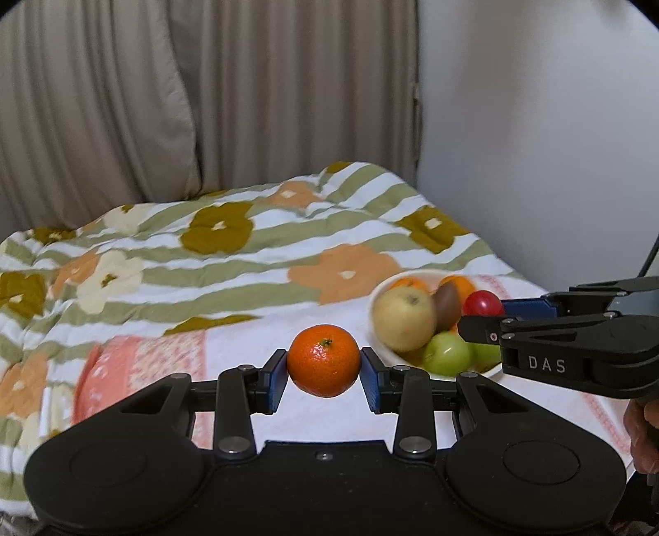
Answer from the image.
Operator: Is it the case that the orange tangerine @ (x=323, y=360) is closer to the camera than the red fruit @ (x=483, y=303)? Yes or no?
Robot: yes
Operator: The wall @ (x=536, y=124) and the surface at (x=171, y=234): which is further from the camera?
Robot: The surface at (x=171, y=234) is further away.
Operator: Depth reading at the surface at (x=414, y=363)?
Robot: Roughly 32.6 cm from the viewpoint.
Operator: From this vantage point, how far off is the surface at (x=327, y=434)?
Robot: Close to 28.6 cm.
